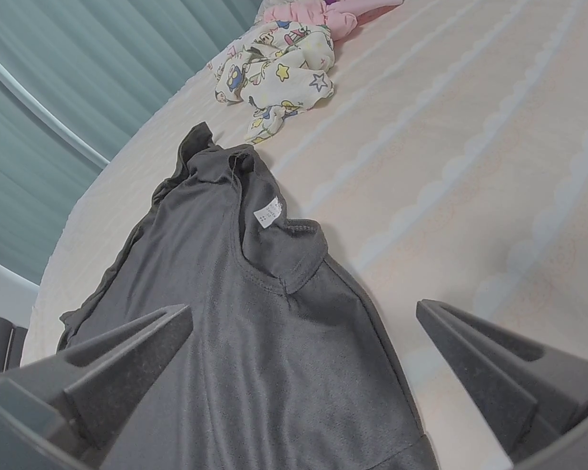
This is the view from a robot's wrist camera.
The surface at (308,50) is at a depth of 26.7 cm.
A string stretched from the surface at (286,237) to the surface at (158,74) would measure 157.7 cm.
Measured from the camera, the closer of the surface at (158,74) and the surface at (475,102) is the surface at (475,102).
